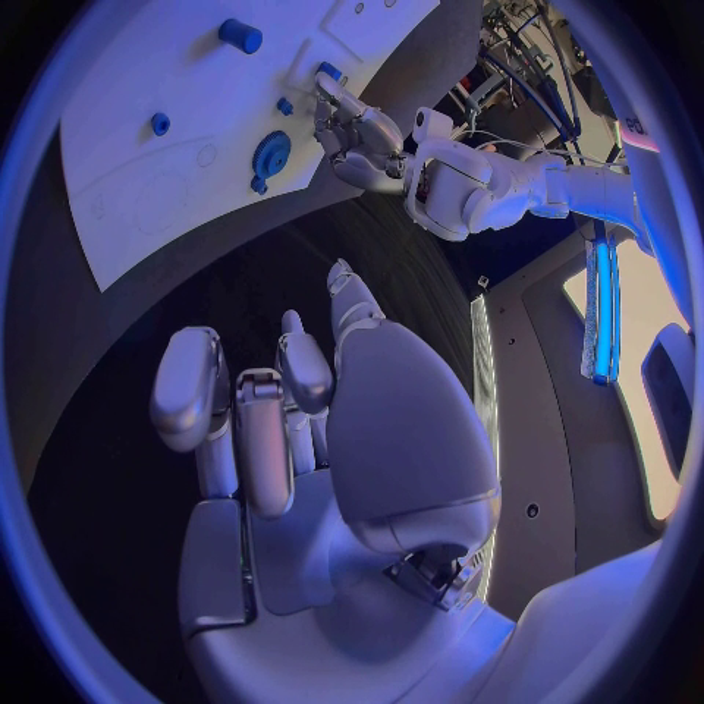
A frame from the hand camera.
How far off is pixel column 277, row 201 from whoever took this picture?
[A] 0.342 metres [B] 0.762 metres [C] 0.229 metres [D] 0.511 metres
[A]
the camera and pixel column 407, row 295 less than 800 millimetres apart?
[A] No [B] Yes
[A]
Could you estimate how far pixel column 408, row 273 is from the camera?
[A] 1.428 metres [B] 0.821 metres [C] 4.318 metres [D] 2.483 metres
[A]
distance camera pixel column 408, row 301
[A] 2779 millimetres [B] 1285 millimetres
[B]
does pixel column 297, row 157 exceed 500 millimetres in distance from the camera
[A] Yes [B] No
[B]
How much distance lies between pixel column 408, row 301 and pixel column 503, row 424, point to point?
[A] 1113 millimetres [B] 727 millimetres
[A]
